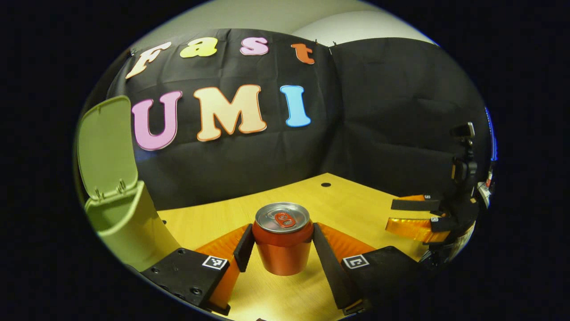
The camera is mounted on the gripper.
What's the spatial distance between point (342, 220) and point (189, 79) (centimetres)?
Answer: approx. 92.7 centimetres
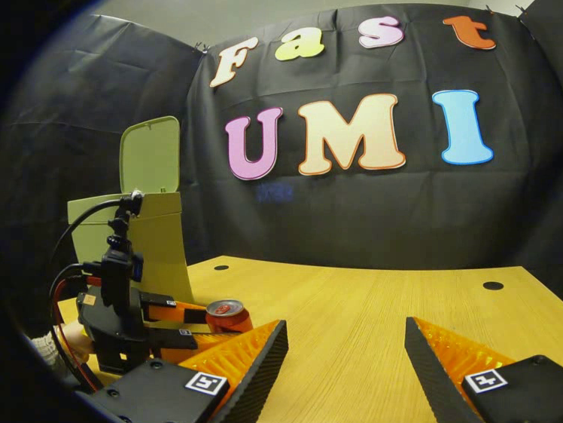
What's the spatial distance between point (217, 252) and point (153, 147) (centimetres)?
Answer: approx. 70.9 centimetres
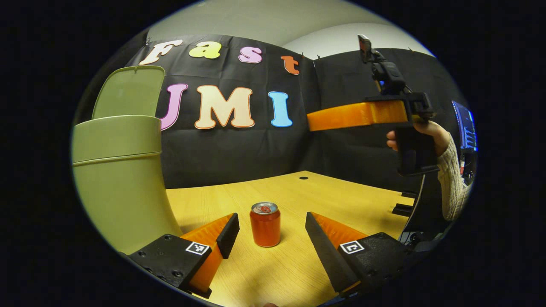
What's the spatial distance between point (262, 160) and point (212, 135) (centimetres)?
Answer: approx. 33.9 centimetres
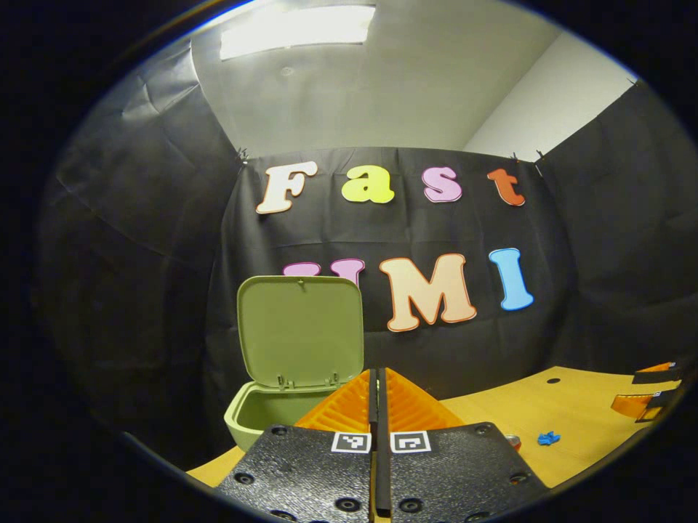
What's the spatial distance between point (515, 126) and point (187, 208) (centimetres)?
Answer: approx. 188.8 centimetres
